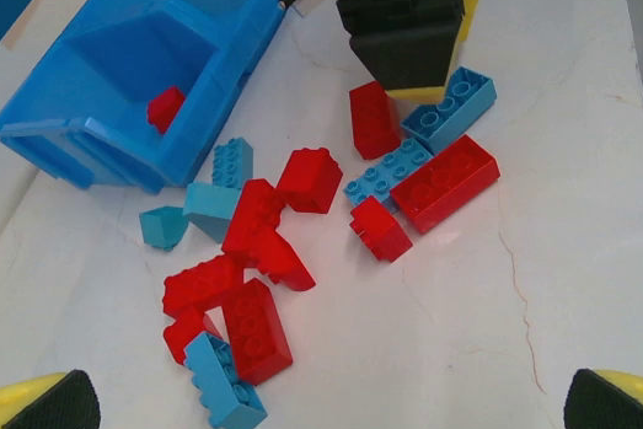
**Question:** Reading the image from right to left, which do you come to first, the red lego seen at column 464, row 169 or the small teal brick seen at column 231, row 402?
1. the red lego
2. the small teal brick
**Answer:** 1. the red lego

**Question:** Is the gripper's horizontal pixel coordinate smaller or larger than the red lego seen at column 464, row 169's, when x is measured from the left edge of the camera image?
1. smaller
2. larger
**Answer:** 1. smaller

